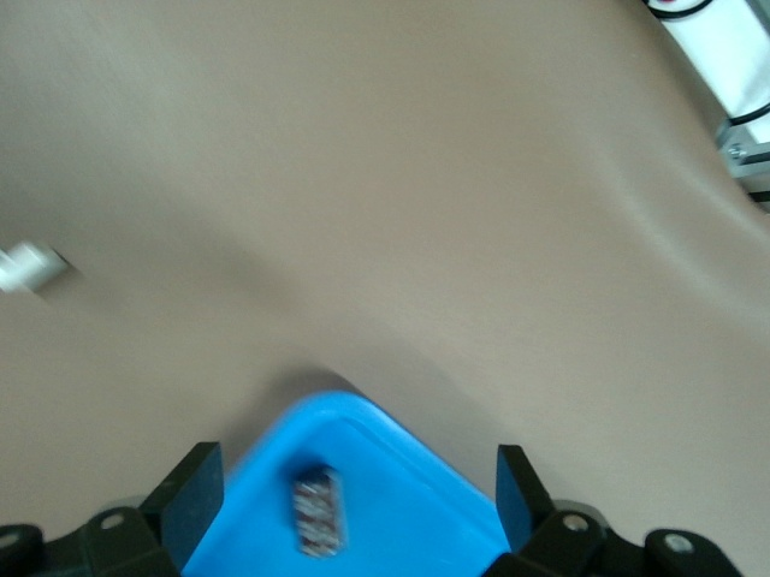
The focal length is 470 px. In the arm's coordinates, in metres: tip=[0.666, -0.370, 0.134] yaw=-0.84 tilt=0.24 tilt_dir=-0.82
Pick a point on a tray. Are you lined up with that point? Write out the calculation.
Tray: pixel (409, 517)
Going straight down, the gripper lands at: (322, 374)
Gap right in the picture ≈ 0.055 m
Gap up in the picture ≈ -0.105 m
Picture right, in the arm's axes = (cos(yaw), sin(yaw)) = (cos(-0.84), sin(-0.84)) = (0.667, -0.745)
Picture up, in the arm's axes = (-sin(yaw), cos(yaw)) = (0.745, 0.667)
Move = gap right · picture right + gap up · picture up = 0.055 · (0.667, -0.745) + (-0.105) · (0.745, 0.667) = (-0.042, -0.111) m
Goal = tip + move = (0.666, -0.370) + (-0.042, -0.111) = (0.624, -0.481) m
Length of the move = √((-0.042)² + (-0.111)²) = 0.119 m
Lined up (within 0.02 m)? 0.119 ≥ 0.02, so no
